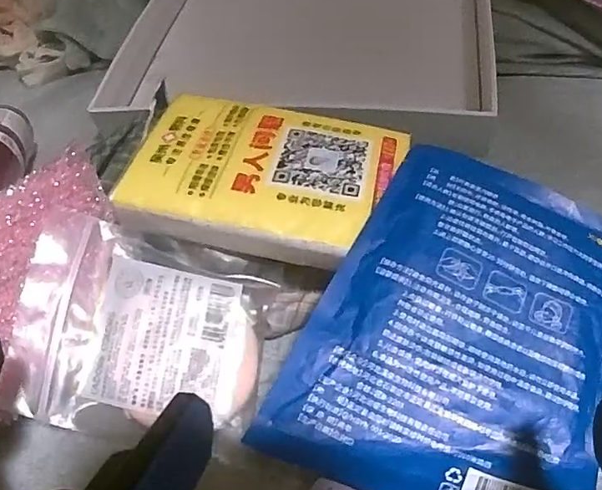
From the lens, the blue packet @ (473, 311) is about 148 millimetres away.
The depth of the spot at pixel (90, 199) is 184 millimetres.
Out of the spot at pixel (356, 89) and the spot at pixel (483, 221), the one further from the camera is the spot at pixel (356, 89).
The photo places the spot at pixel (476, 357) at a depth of 141 millimetres.
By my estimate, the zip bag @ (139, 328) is 166 millimetres from the camera.
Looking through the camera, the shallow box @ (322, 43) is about 370 millimetres away.
